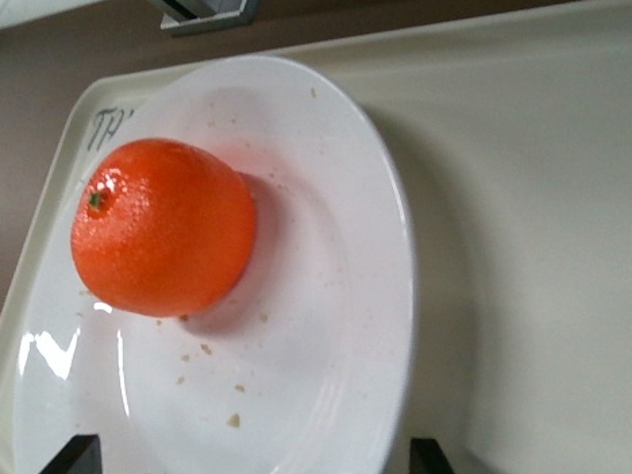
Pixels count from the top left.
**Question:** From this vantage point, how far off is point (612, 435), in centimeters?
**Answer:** 13.3 cm

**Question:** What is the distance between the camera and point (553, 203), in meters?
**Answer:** 0.159 m

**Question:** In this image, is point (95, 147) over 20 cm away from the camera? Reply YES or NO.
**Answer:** YES

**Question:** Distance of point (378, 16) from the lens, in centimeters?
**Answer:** 22.8 cm

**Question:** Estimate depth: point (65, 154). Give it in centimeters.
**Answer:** 35.5 cm

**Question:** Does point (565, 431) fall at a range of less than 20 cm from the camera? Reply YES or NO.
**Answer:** YES

